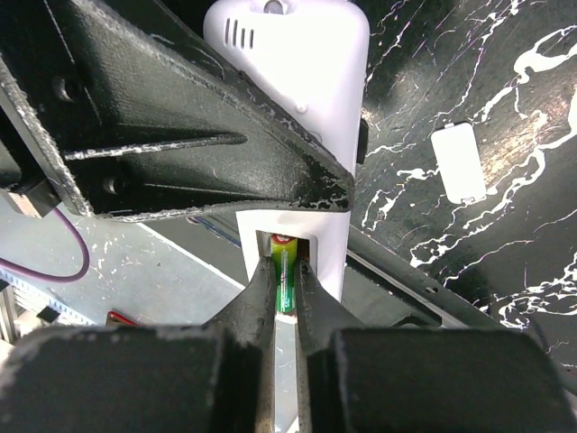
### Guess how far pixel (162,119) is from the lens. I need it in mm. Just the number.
96

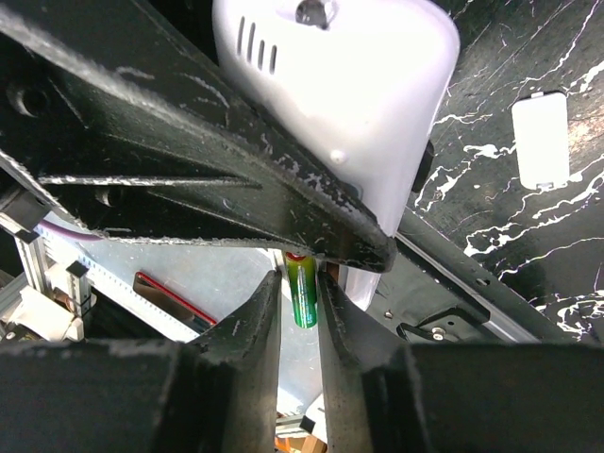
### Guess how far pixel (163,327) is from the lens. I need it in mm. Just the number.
729

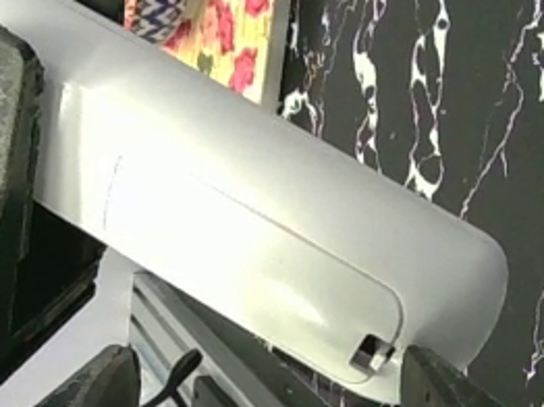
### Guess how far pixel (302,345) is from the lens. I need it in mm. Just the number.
154

